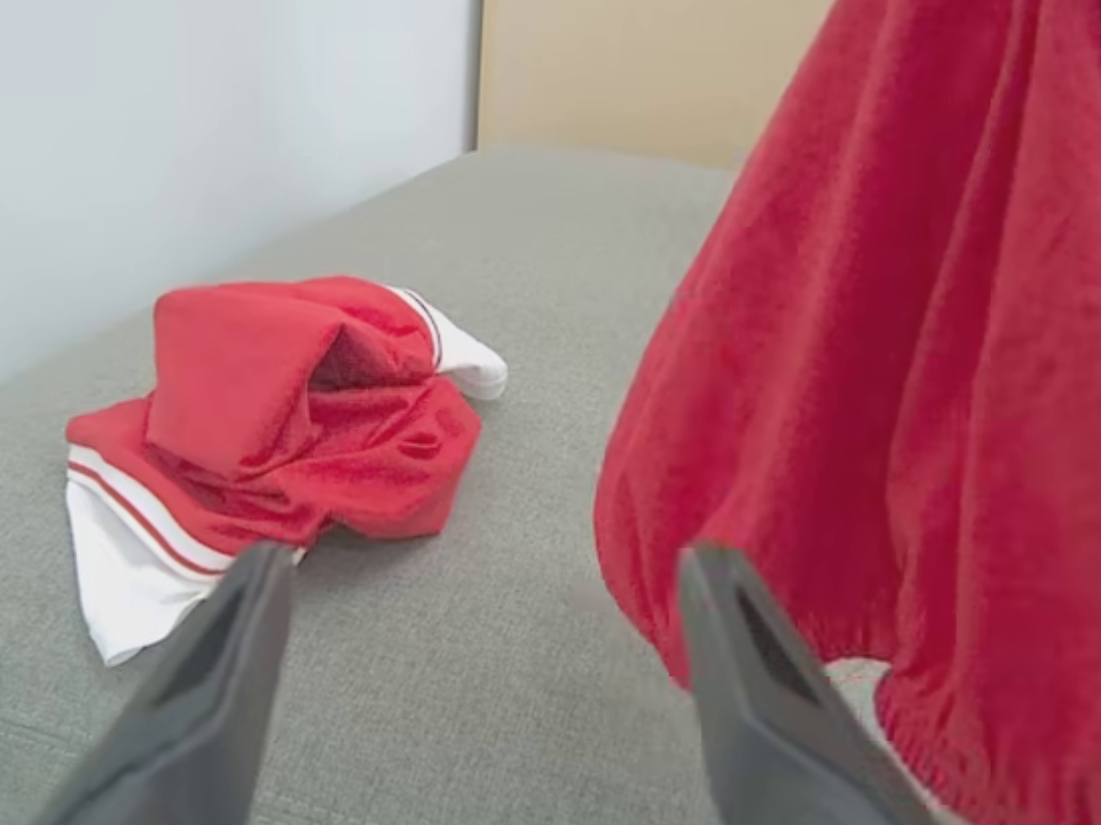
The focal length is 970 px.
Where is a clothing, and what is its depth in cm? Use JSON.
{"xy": [302, 426], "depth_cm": 38.2}
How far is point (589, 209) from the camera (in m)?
0.899
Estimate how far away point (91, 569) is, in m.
0.394
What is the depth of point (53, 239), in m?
0.746
